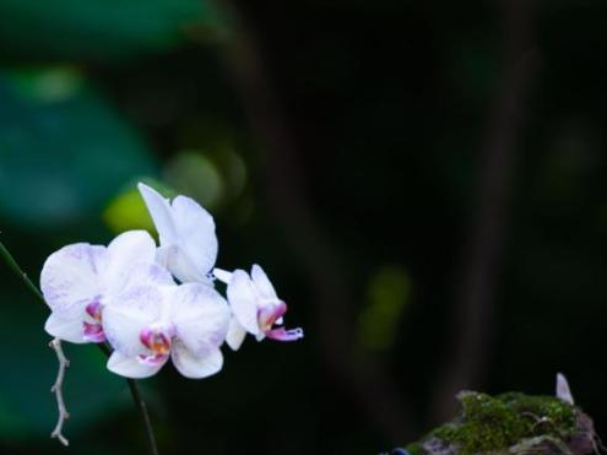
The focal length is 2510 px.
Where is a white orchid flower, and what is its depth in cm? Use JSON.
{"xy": [167, 329], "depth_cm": 159.1}
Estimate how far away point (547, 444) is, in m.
1.60
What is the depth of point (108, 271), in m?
1.61
